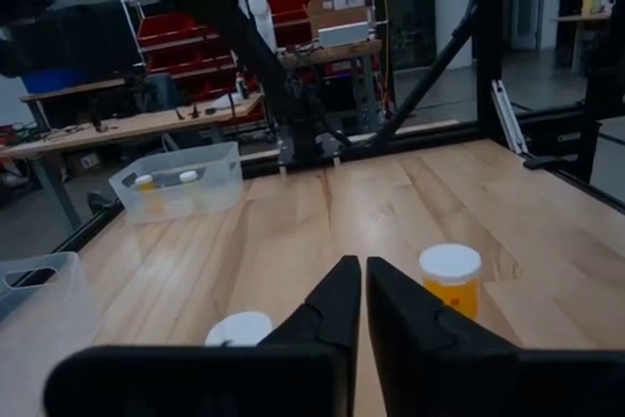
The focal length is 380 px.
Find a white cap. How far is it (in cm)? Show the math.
Pixel: (450, 262)
Edge pixels: (420, 264), (480, 264)
Size in pixels = 480 - 420 = 60 px
Actual size ≈ 4.4 cm
Depth = focal length × actual size / size in pixels = 380 × 4.4 / 60 = 27.9 cm
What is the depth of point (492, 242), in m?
0.416
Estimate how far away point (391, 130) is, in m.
0.745
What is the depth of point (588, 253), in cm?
37.3
